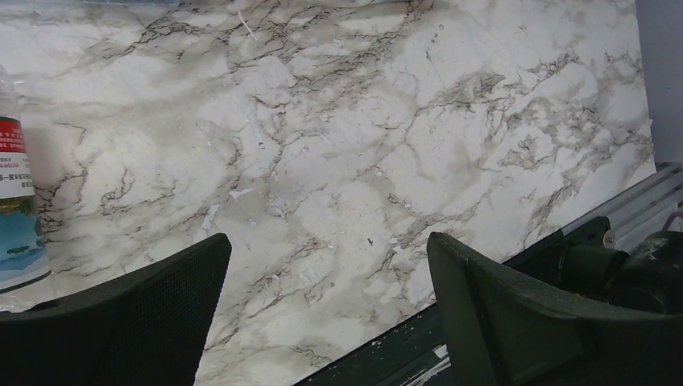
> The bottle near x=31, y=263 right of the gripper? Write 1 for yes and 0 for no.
0
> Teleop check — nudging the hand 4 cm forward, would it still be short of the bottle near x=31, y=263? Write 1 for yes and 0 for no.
0
